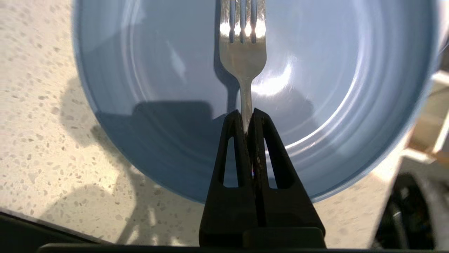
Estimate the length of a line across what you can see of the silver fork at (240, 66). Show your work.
Actual size ≈ 2.3 cm
Edge pixels: (224, 67), (264, 66)
Size in the image = √((264 − 224)² + (67 − 66)²) = 40 px
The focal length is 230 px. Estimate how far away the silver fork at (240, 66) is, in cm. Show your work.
Distance from the camera = focal length × actual size / size in the image = 230 × 2.3 / 40 = 13.2 cm
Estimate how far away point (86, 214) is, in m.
0.153
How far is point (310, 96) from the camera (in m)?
0.146
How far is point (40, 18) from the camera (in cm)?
14.5
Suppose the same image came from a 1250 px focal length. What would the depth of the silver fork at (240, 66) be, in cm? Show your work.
Distance from the camera = focal length × actual size / size in the image = 1250 × 2.3 / 40 = 71.9 cm
